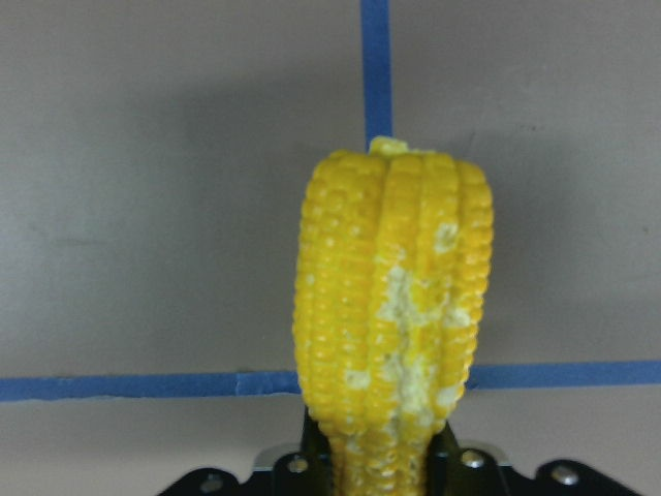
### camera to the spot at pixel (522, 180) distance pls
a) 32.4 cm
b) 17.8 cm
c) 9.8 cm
b)

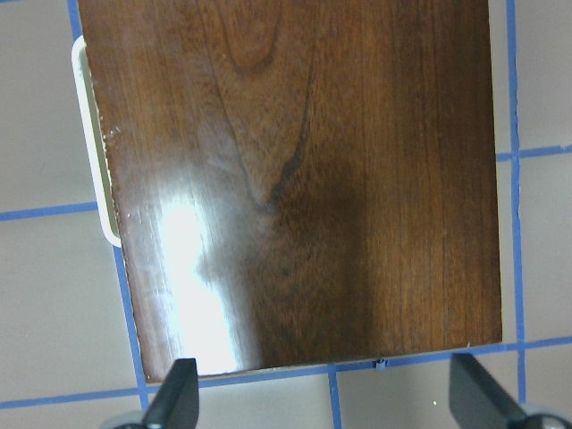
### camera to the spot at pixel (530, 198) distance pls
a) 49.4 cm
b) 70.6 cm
a)

